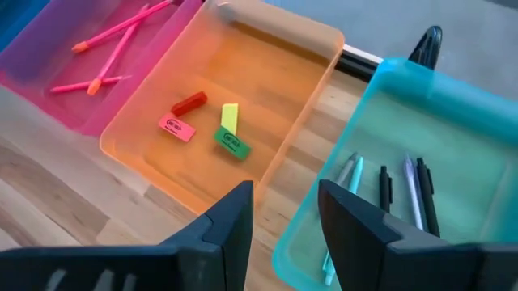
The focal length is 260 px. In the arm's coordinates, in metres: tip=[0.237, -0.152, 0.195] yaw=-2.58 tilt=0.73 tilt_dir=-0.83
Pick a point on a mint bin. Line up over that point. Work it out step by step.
Mint bin: at (452, 89)
Where the gripper would land: (299, 221)
Error right in the image ≈ 0.172 m
Error up in the image ≈ 0.138 m
Image right, in the arm's axes = (cos(yaw), sin(yaw)) = (cos(-2.58), sin(-2.58)) = (-0.846, -0.533)
Image up, in the arm's axes = (-sin(yaw), cos(yaw)) = (0.533, -0.846)
Move = error right × image right + error up × image up = 0.172 × (-0.846, -0.533) + 0.138 × (0.533, -0.846) = (-0.072, -0.208) m
New position = tip + move = (0.237, -0.152) + (-0.072, -0.208) = (0.165, -0.360) m
Length of the move = √((-0.072)² + (-0.208)²) = 0.220 m
Lined up to begin with (within 0.02 m)? 0.220 ≥ 0.02, so no
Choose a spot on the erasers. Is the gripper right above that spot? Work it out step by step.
Erasers: at (179, 127)
Where the gripper would land: (299, 221)
Error right in the image ≈ -0.155 m
Error up in the image ≈ 0.124 m
Image right, in the arm's axes = (cos(yaw), sin(yaw)) = (cos(-2.58), sin(-2.58)) = (-0.846, -0.533)
Image up, in the arm's axes = (-sin(yaw), cos(yaw)) = (0.533, -0.846)
Move = error right × image right + error up × image up = -0.155 × (-0.846, -0.533) + 0.124 × (0.533, -0.846) = (0.197, -0.022) m
New position = tip + move = (0.237, -0.152) + (0.197, -0.022) = (0.434, -0.174) m
Length of the move = √(0.197² + (-0.022)²) = 0.198 m
Lined up (within 0.02 m)? 0.198 ≥ 0.02, so no
